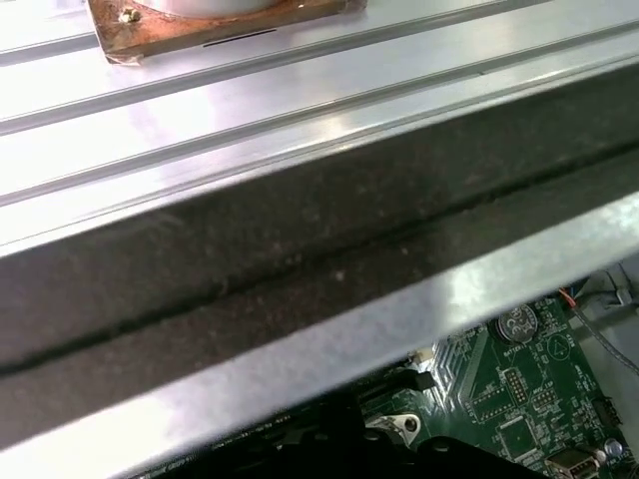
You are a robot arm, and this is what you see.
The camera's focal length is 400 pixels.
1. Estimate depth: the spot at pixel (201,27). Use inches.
8.6 in
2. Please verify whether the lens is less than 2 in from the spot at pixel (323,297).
yes
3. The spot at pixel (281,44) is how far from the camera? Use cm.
23.4 cm
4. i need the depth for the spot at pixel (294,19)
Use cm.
23.5 cm
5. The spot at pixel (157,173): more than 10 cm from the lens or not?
yes
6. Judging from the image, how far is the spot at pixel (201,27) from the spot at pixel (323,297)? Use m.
0.235 m
